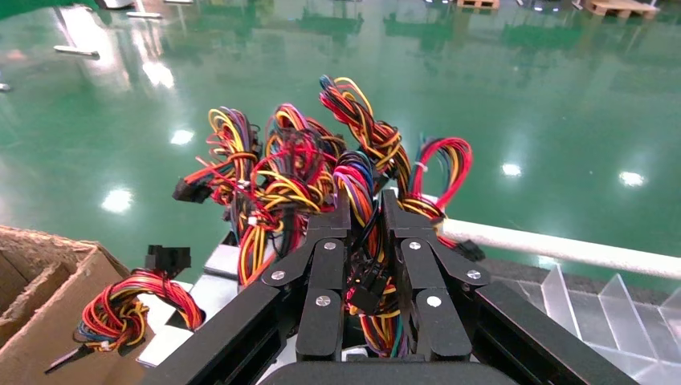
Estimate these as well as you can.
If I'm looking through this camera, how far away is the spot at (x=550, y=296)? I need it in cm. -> 44.5 centimeters
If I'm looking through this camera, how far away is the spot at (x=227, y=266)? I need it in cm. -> 30.8 centimeters
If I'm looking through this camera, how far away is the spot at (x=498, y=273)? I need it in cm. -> 49.0 centimeters
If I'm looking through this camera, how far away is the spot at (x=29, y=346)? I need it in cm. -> 32.2 centimeters
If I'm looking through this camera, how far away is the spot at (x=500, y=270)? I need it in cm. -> 49.3 centimeters
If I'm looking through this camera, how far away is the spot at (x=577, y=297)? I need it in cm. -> 45.9 centimeters
